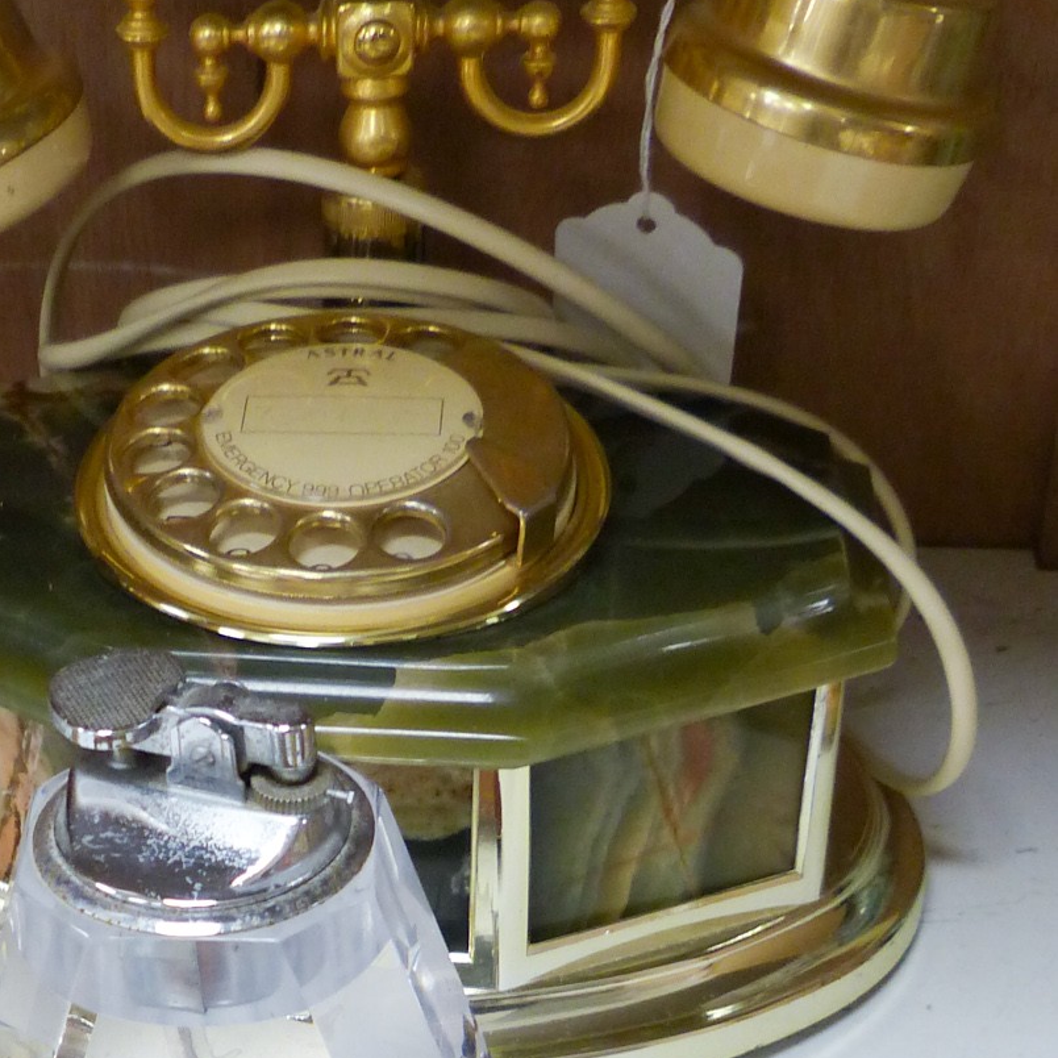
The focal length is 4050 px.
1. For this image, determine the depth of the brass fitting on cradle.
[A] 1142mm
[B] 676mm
B
